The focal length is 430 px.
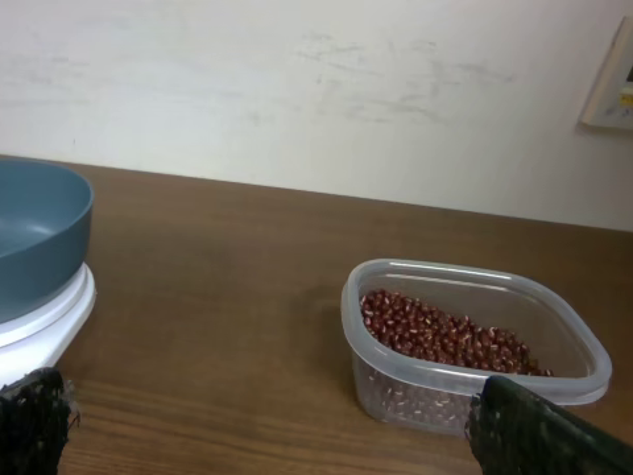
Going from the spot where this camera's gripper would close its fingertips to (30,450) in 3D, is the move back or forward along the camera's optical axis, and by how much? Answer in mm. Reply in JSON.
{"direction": "back", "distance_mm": 17}

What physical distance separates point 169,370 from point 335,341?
0.446 feet

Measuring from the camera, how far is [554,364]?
0.31m

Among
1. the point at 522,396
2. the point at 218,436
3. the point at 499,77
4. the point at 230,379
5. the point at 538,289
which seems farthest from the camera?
the point at 499,77

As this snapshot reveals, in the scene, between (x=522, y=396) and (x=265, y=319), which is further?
(x=265, y=319)

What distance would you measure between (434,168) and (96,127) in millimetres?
483

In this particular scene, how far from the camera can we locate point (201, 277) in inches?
16.25

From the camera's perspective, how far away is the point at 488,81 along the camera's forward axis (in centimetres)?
55.5

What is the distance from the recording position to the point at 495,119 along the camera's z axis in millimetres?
579

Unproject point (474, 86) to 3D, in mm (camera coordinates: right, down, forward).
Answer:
(197, -191, 559)

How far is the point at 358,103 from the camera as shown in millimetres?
570

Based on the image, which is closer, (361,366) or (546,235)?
(361,366)

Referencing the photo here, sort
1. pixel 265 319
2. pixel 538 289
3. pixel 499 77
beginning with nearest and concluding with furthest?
pixel 538 289 → pixel 265 319 → pixel 499 77

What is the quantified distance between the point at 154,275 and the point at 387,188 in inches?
14.08

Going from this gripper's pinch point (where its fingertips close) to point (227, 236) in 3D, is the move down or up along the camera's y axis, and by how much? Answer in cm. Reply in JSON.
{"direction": "up", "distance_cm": 3.5}

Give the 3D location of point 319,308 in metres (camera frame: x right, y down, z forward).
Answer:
(0.002, 0.065, 0.398)

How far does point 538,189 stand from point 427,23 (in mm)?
277

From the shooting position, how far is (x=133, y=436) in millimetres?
259

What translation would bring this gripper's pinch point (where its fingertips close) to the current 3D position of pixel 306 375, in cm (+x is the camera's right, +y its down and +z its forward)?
(0.1, 7.0, 23.1)

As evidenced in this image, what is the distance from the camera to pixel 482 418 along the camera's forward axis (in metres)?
0.10

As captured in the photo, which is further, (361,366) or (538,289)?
(538,289)

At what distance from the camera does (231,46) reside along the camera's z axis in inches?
21.07

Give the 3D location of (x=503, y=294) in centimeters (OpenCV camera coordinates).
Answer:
(14.2, 4.4, 34.4)

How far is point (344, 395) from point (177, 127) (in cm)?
44.0

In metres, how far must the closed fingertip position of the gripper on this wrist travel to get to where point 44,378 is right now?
0.05

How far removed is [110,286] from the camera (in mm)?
380

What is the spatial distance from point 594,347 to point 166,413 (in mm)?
277
